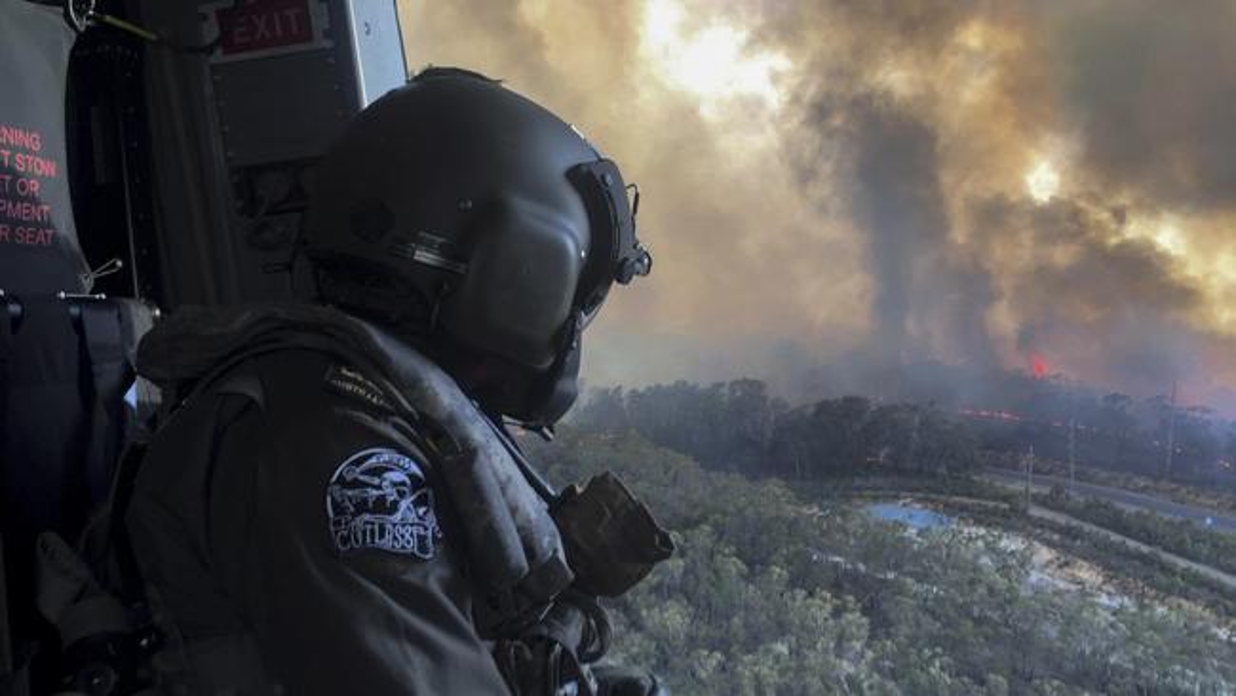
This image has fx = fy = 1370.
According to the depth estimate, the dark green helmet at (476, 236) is 1.246 m from the camera.
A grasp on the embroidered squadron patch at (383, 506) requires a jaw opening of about 0.095 m.
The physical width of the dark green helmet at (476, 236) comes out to 0.255 m.
